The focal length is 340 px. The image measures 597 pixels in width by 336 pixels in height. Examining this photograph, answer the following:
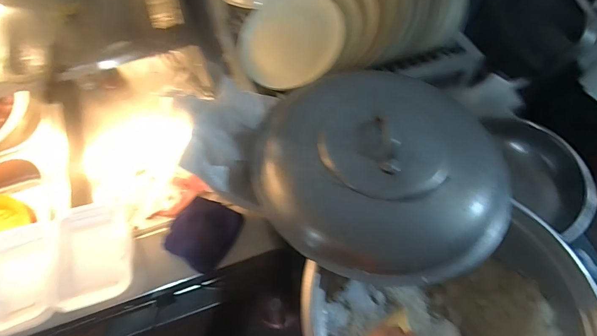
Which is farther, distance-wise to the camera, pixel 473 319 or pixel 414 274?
pixel 473 319

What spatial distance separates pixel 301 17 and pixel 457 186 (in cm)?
46.0

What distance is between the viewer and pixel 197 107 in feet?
1.755

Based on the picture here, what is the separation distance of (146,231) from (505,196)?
60.9 cm

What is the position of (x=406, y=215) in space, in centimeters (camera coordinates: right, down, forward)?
(16.3, 7.2, 51.7)

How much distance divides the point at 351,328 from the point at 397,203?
244 millimetres

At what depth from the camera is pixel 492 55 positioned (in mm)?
1041

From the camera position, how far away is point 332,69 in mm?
685

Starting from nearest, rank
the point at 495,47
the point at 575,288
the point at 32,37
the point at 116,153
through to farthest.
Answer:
1. the point at 32,37
2. the point at 575,288
3. the point at 116,153
4. the point at 495,47

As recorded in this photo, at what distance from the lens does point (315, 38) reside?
702 mm

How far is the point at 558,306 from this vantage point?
53.4 cm

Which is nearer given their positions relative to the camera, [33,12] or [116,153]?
[33,12]

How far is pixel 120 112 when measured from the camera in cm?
86.5

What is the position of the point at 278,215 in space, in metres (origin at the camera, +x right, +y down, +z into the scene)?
(-0.032, 0.074, 0.517)

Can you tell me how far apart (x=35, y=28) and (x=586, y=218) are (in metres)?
0.952

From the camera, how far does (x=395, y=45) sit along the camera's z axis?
670 millimetres

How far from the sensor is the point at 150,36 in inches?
18.71

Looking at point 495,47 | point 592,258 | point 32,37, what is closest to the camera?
point 32,37

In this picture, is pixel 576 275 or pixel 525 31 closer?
pixel 576 275

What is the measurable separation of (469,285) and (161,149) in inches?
32.28

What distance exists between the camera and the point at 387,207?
52.5 cm

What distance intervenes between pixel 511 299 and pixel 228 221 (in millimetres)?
508

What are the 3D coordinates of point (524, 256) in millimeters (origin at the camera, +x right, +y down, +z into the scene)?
(379, 149, 583)
